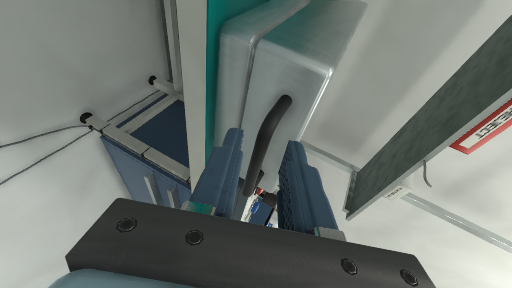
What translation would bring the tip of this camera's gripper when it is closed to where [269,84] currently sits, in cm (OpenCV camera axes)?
(0.6, -5.0, 1.0)

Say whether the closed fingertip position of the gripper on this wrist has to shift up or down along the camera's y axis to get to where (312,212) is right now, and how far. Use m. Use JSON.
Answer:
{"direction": "down", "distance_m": 0.023}

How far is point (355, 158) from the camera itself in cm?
104.7

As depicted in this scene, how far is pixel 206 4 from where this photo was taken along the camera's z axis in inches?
5.34

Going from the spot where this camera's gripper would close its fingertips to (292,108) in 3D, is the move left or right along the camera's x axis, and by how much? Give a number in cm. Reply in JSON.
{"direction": "right", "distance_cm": 2.4}

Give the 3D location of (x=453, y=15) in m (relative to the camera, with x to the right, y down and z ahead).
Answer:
(0.545, -0.354, 0.597)

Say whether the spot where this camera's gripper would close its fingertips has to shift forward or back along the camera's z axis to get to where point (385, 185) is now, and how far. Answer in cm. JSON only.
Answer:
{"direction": "forward", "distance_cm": 49.2}

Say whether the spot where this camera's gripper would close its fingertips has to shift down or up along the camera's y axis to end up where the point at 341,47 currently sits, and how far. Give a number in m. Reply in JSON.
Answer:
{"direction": "up", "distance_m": 0.078}

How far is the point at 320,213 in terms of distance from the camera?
0.09m

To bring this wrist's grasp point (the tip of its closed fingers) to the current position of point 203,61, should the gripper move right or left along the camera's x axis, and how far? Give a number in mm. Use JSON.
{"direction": "left", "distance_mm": 44}

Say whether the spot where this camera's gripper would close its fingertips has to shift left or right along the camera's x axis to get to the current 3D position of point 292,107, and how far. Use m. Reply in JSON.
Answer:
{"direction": "right", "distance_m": 0.024}

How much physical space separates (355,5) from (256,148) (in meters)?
0.22

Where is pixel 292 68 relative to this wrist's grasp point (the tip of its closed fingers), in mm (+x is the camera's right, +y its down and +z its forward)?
(21, -57, -7)

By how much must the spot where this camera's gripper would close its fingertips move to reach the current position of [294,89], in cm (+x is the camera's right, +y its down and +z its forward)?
(2.4, -4.5, 0.3)

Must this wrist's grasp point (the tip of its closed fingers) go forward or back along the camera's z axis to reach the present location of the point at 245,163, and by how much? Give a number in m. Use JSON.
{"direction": "forward", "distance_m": 0.088}

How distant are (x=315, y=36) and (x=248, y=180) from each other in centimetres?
12.7

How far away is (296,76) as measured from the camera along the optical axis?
5.87 inches

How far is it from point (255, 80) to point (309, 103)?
45mm

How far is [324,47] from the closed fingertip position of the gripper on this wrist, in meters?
0.09

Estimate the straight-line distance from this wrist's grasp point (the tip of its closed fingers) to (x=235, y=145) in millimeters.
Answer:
33
